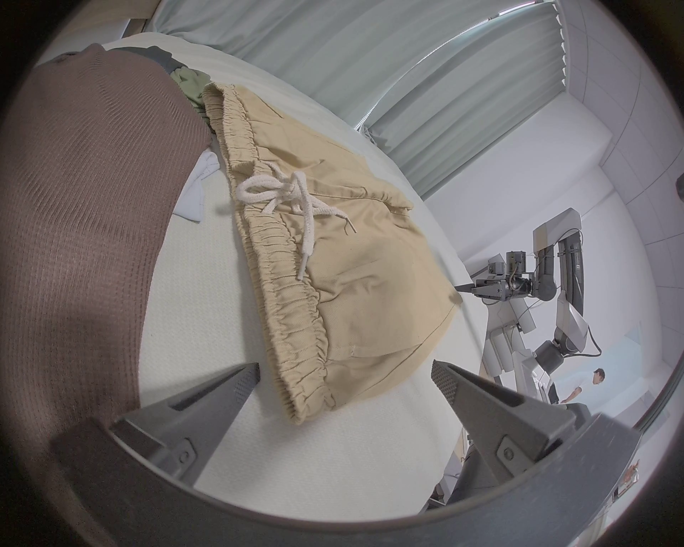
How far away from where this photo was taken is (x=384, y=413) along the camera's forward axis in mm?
120

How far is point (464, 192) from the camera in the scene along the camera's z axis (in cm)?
177.6

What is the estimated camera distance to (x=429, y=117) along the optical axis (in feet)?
3.673

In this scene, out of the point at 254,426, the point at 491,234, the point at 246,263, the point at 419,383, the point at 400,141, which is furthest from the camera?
the point at 491,234

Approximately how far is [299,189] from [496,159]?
2.529m

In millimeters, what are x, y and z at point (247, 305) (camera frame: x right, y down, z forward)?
(-55, 19, 98)

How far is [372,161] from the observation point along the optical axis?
65.3cm

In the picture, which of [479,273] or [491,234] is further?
[479,273]

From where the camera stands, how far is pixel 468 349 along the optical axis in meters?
0.336

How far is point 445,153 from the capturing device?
1.490 meters

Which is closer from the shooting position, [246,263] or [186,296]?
[186,296]

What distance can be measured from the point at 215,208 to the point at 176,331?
0.297 feet

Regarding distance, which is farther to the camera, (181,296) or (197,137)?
(197,137)

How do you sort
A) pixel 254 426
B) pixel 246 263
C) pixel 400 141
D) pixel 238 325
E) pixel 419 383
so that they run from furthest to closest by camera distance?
pixel 400 141
pixel 419 383
pixel 246 263
pixel 238 325
pixel 254 426

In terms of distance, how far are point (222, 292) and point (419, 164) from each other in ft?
6.632

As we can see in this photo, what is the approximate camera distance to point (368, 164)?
21.45 inches

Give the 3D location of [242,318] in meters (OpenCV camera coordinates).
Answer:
(-0.055, 0.025, 0.093)

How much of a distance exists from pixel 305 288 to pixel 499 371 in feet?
9.168

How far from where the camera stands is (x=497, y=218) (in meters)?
1.615

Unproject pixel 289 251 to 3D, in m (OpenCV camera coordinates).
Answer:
(-0.034, -0.014, 0.116)

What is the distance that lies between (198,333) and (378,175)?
62.8 cm

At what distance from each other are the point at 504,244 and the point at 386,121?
2.066m

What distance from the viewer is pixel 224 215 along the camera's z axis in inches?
4.61
